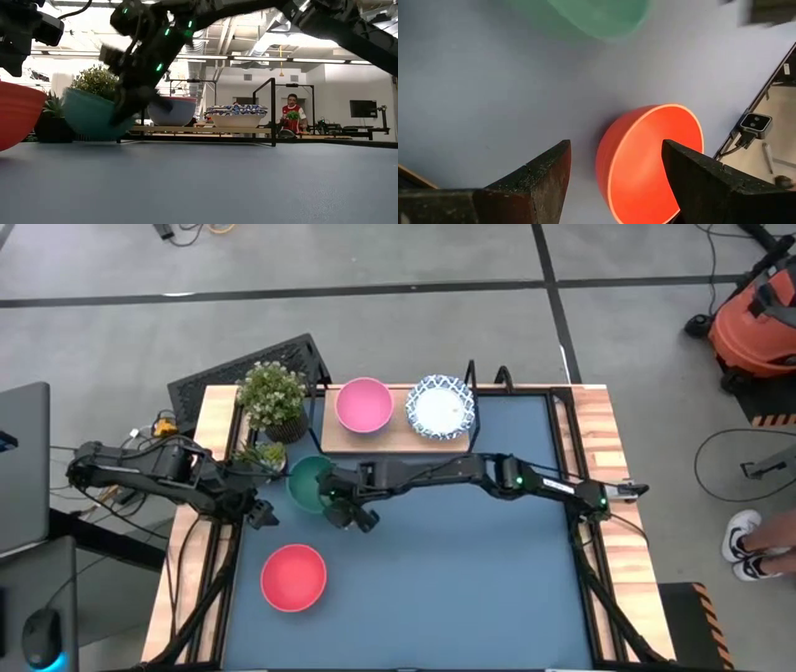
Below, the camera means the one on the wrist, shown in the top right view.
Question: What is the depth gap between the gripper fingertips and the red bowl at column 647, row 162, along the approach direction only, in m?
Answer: 0.17 metres

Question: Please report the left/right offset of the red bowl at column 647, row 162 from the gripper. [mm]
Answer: Right 64 millimetres

